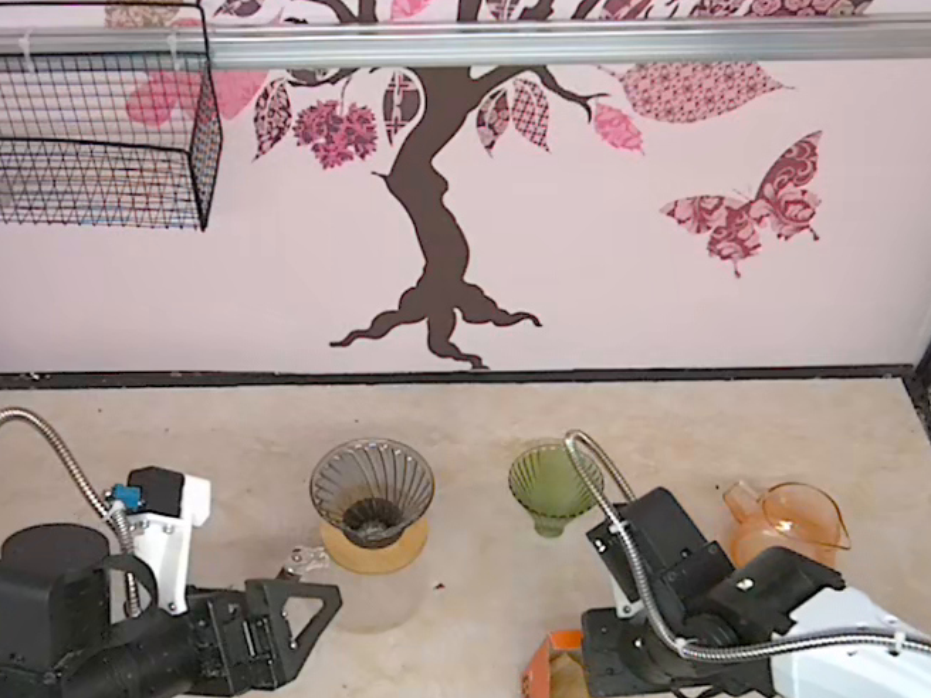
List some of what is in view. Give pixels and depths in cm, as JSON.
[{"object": "green glass dripper", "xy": [557, 483], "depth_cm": 106.8}]
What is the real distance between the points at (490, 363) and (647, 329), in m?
0.193
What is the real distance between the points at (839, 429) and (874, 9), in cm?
45.5
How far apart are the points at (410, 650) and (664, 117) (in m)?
0.591
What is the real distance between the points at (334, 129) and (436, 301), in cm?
24.9
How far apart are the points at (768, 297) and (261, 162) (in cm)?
60.3
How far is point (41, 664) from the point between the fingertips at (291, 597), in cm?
21.9
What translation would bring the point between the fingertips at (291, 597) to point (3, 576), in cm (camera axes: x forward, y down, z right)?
-19.6, -3.5, -12.7
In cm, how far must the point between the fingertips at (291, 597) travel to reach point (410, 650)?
30.4
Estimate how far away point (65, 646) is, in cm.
55.0
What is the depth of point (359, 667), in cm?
98.7
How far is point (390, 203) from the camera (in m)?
1.112
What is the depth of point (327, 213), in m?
1.103
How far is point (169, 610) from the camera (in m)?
0.642
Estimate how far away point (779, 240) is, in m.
1.165
